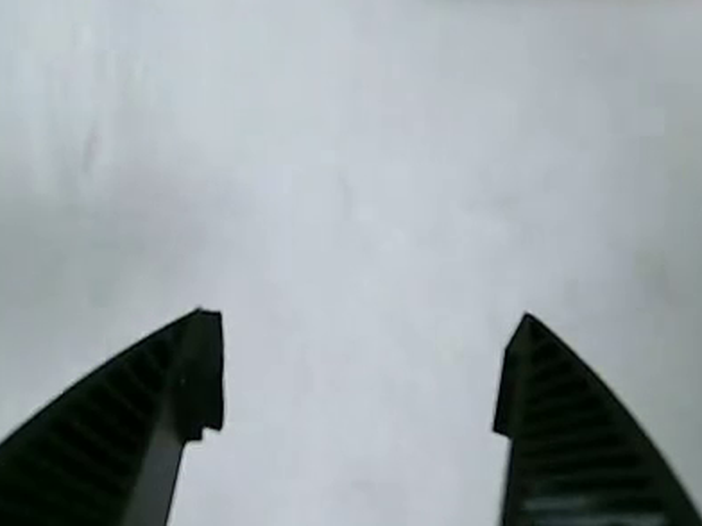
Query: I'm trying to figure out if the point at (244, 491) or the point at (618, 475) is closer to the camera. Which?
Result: Comparing the point at (244, 491) and the point at (618, 475), the smaller distance from the camera belongs to the point at (618, 475).
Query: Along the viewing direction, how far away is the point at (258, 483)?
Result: The point at (258, 483) appears at a camera distance of 222 millimeters.
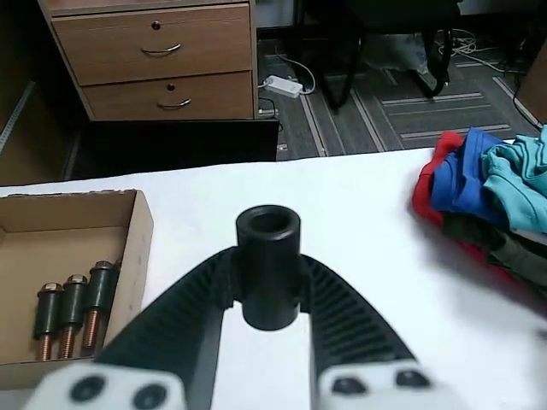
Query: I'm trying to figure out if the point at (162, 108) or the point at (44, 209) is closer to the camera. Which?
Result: Comparing the point at (162, 108) and the point at (44, 209), the smaller distance from the camera belongs to the point at (44, 209).
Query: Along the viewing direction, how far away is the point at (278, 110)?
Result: The point at (278, 110) appears at a camera distance of 1652 millimeters.
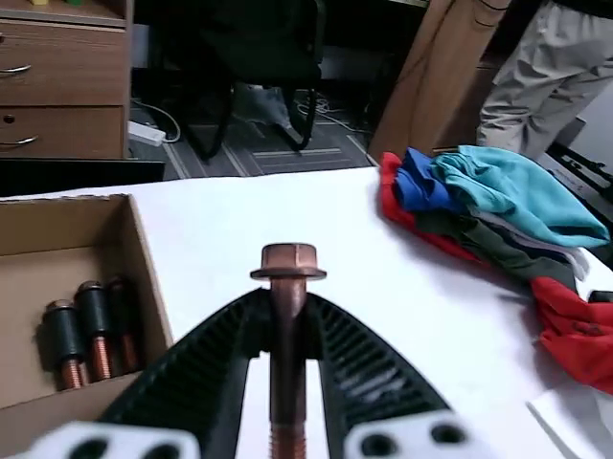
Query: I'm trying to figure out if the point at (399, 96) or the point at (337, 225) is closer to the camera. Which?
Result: Comparing the point at (399, 96) and the point at (337, 225), the smaller distance from the camera belongs to the point at (337, 225).
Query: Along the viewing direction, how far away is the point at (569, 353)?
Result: The point at (569, 353) appears at a camera distance of 368 millimeters.
